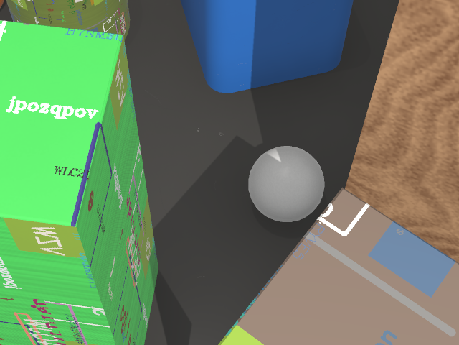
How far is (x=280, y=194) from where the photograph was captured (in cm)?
42.8

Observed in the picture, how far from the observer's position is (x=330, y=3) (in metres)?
0.450

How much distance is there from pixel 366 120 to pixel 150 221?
0.156 meters

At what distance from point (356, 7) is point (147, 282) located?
9.21 inches

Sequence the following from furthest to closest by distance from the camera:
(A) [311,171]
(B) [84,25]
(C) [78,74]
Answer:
(B) [84,25] → (A) [311,171] → (C) [78,74]

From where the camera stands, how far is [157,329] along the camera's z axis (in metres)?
0.428

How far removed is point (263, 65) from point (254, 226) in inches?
3.73

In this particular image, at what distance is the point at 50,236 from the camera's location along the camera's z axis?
0.810 ft

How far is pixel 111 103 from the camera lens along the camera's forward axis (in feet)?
0.875

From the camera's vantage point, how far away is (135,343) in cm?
39.0

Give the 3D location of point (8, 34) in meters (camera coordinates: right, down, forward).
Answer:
(-0.071, -0.044, 0.270)

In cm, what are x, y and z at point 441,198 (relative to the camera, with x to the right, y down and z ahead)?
(7.0, 0.9, 27.8)

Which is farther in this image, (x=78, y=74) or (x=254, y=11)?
(x=254, y=11)

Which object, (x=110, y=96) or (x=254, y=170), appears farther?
(x=254, y=170)

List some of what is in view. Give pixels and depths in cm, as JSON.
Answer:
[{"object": "ball", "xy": [286, 184], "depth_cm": 42.7}]

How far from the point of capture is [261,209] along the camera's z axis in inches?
17.31

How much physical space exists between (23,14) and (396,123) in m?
0.274

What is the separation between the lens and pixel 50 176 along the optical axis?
0.246 m
